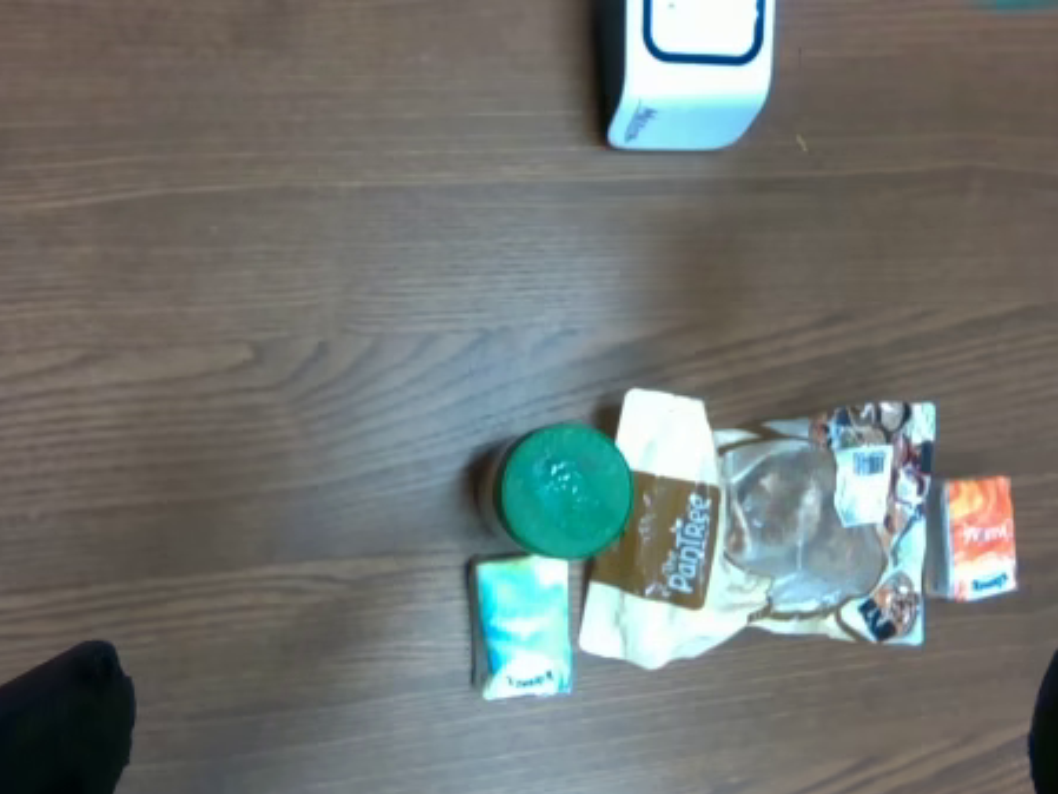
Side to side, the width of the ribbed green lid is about 0.06 m.
